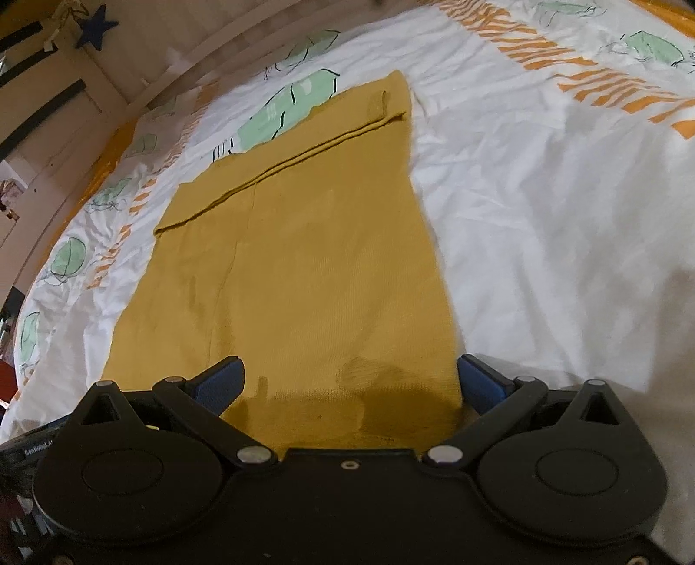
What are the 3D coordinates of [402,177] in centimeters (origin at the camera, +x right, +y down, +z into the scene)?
(3.6, -7.7, 22.4)

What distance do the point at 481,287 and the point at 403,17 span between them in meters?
0.785

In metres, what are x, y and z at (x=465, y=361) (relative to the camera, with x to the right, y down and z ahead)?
(0.044, 0.030, 0.117)

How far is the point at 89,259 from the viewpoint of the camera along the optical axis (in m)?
0.568

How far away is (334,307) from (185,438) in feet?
0.433

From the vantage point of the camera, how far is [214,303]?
0.254m

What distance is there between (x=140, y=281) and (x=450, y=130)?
15.77 inches

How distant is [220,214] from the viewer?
1.173 ft

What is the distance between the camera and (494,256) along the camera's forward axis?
0.149 metres

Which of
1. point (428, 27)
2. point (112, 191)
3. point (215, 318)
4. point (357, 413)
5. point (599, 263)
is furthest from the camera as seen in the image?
point (112, 191)

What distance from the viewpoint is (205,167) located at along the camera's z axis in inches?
20.32

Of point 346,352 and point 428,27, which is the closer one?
point 346,352

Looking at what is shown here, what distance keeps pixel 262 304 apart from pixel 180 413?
15.8 cm

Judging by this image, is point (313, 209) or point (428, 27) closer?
point (313, 209)

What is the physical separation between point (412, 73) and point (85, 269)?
29.37 inches

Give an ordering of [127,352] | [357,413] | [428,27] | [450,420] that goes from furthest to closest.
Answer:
[428,27] > [127,352] > [357,413] > [450,420]

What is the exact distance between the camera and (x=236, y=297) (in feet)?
0.798

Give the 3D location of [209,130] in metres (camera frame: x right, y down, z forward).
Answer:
(-0.363, -0.392, 0.701)

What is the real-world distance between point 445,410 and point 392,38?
0.661m

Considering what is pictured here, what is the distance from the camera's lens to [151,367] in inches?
9.76

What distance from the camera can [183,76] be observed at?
3.289ft

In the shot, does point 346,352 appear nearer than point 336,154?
Yes

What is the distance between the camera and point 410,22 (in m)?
0.537
